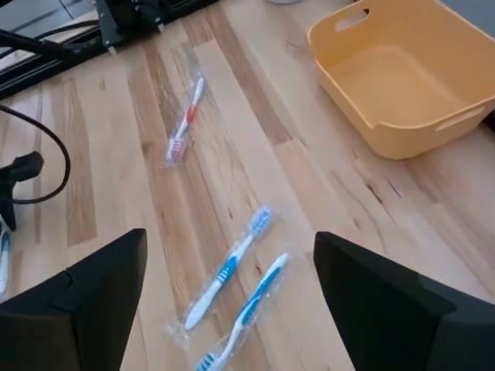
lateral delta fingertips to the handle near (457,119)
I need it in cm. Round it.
Right 24 cm.
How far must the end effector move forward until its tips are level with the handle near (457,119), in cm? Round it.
Roughly 23 cm.
